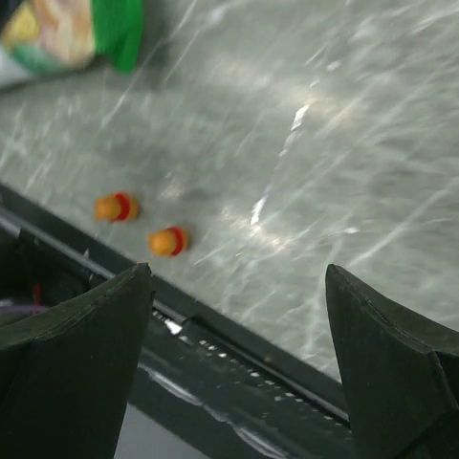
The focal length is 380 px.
[request] Would the gripper still be short of the green chip bag at 51,37 after advancing 10 cm in the direction it points? Answer in JSON.
[reply] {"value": true}
[request] Distance the end effector must still advance to draw level with the small orange toy at 168,243, in cm? Answer in JSON.
[reply] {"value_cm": 13.1}
[request] Is the green chip bag at 51,37 further left than the gripper is? Answer in JSON.
[reply] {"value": true}
